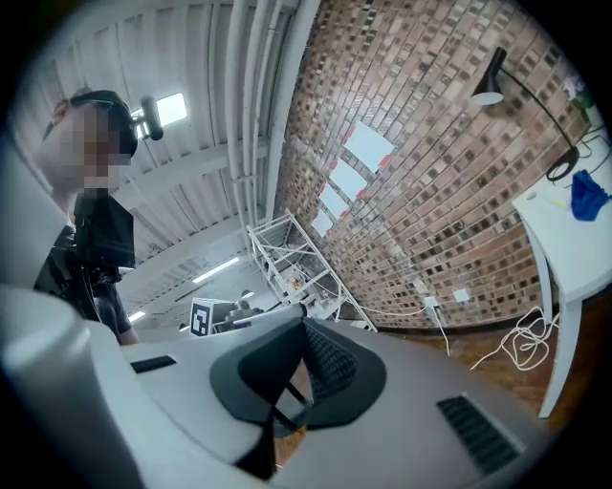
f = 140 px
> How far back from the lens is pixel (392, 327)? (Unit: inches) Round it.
49 inches
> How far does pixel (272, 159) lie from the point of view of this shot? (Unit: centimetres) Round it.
170 centimetres
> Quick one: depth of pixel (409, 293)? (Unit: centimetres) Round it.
95 centimetres
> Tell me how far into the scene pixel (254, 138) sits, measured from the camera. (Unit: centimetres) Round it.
127 centimetres
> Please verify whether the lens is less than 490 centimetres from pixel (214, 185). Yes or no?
yes
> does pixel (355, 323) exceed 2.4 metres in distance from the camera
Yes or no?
no
